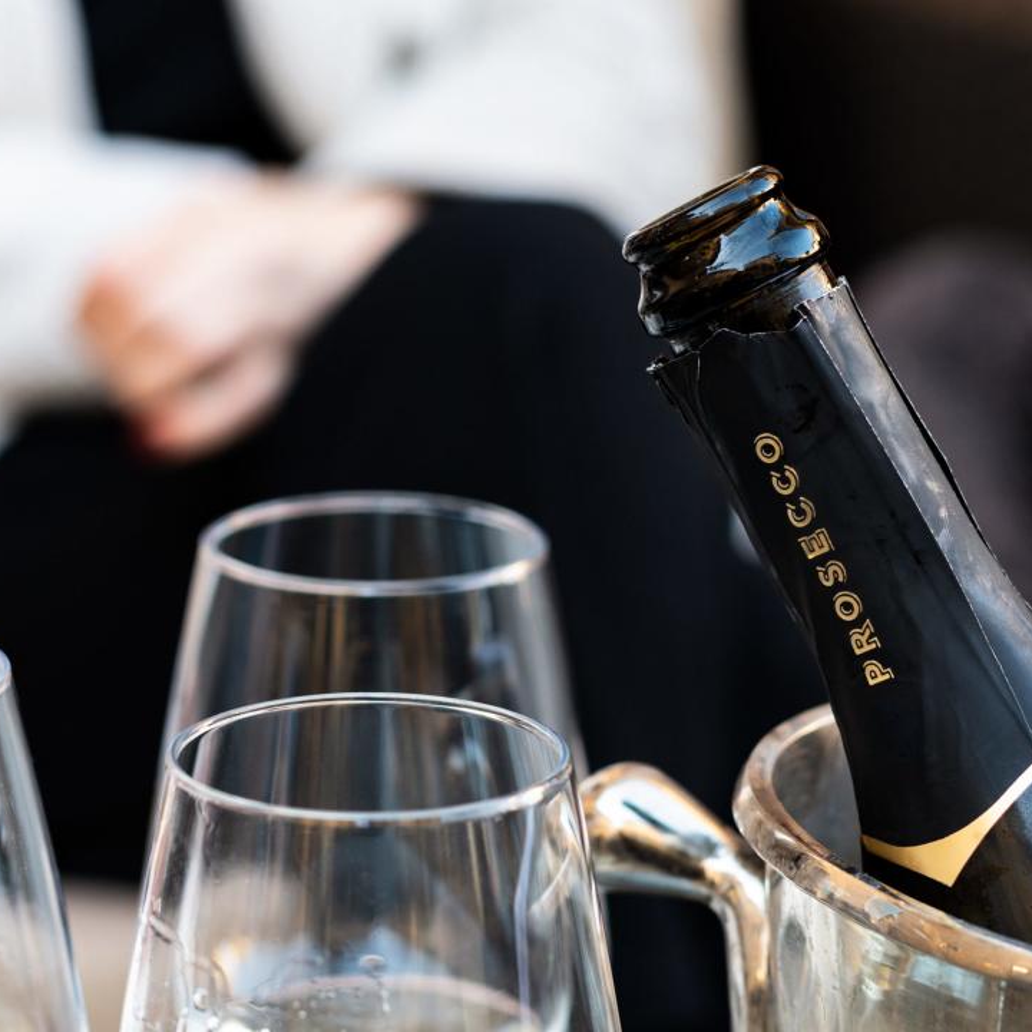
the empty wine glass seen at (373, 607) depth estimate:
57 cm
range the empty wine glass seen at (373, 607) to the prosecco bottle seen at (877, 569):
13 cm
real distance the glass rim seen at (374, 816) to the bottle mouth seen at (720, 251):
11 cm
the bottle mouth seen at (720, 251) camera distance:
46 cm
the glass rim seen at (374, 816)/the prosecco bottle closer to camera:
the glass rim
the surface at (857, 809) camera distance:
50 cm
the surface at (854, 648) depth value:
49 cm
